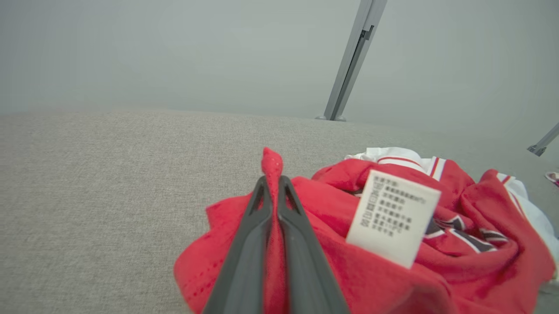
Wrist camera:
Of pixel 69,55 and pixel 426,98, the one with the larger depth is pixel 426,98.
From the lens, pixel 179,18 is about 47.2cm away.
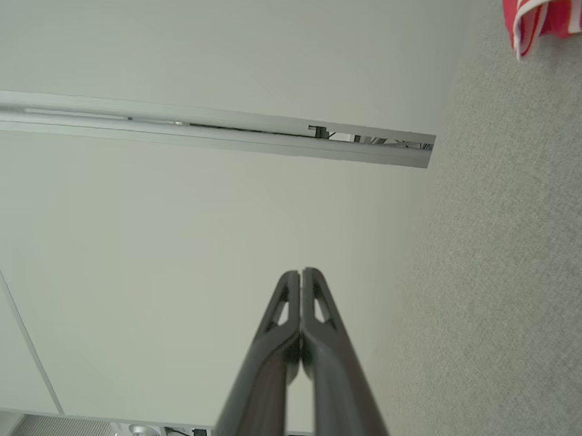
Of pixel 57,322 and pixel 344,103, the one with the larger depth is pixel 57,322.
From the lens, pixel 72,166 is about 72.4cm away.
